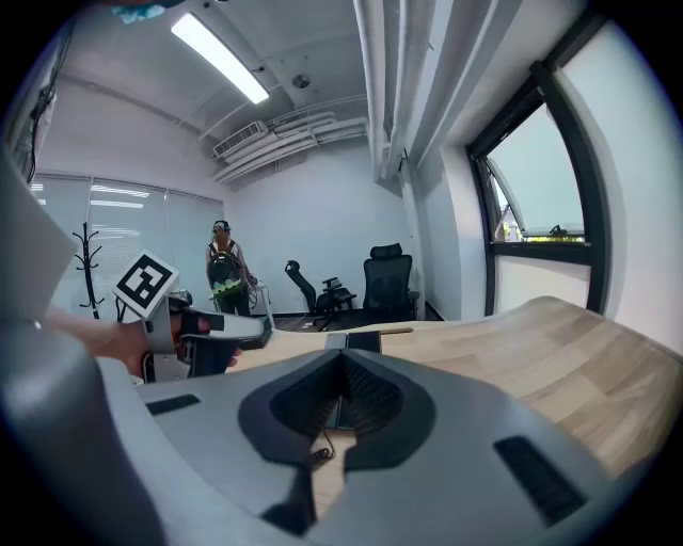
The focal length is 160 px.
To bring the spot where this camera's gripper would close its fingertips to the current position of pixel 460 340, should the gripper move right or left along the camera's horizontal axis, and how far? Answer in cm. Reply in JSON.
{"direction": "right", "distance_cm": 32.0}

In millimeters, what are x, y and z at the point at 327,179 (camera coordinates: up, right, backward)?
(1384, -218, -2247)

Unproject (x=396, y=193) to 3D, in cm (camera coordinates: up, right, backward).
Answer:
(109.3, 77.5, -208.2)

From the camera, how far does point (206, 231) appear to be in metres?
2.11

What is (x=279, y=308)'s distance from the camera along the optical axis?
2650mm

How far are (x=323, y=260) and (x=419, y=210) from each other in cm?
149.1

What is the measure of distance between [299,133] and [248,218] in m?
1.65

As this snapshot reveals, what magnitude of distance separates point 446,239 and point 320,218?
1712 millimetres

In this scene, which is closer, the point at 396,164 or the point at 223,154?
the point at 396,164

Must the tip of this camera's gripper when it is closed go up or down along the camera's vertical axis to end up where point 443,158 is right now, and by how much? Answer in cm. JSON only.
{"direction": "up", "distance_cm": 95.4}

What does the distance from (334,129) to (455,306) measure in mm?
2598

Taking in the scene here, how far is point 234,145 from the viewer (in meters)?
1.72

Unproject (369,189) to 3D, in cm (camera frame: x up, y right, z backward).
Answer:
(117.1, 40.5, -214.8)

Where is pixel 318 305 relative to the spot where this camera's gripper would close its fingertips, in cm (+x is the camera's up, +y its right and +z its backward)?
(-39.5, -28.9, -193.1)

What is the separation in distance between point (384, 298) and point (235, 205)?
10.009 ft

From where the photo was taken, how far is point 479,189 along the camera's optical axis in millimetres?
951

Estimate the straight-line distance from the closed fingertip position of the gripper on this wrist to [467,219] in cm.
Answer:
143.1

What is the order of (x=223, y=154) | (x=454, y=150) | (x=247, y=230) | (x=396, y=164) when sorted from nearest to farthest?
(x=454, y=150) → (x=396, y=164) → (x=223, y=154) → (x=247, y=230)

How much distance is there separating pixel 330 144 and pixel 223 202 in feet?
7.00

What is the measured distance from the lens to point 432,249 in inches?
68.32

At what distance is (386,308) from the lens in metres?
1.47

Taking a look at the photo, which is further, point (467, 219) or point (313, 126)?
point (313, 126)

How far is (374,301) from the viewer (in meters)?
1.53

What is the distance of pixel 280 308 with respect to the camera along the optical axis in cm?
264.8

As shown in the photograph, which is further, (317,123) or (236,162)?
(236,162)

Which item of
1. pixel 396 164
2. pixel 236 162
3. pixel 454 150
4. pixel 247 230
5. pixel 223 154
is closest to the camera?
pixel 454 150

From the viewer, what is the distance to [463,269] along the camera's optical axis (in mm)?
1091
